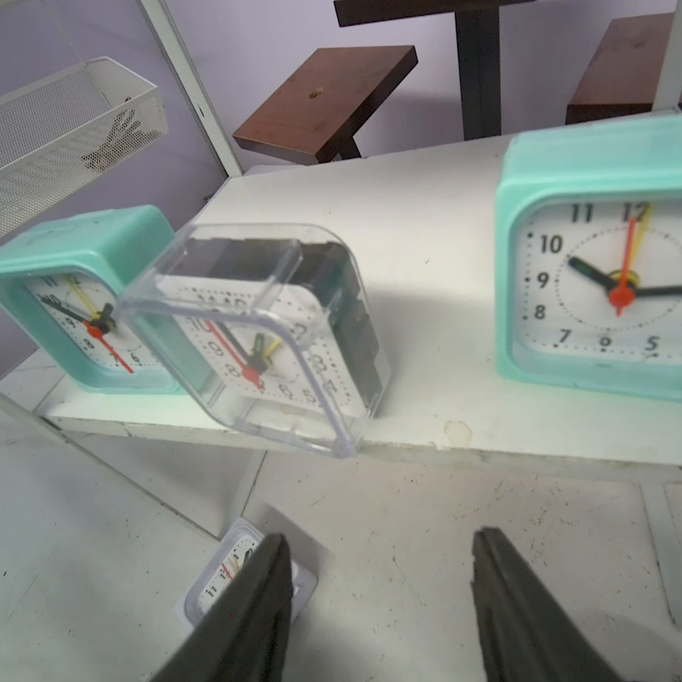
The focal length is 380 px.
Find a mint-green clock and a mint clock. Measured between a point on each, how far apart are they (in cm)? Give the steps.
Mint-green clock: at (57, 275), depth ≈ 12.4 cm
Mint clock: at (664, 221), depth ≈ 8.5 cm
Difference across the image ≈ 16.8 cm
Depth difference = 12.4 - 8.5 = 3.9 cm
Total distance = sqrt(difference across the image^2 + depth difference^2) = sqrt(16.8^2 + 3.9^2) = 17.2 cm
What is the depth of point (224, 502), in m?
0.304
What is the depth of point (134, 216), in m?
0.126
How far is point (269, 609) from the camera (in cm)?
8.0
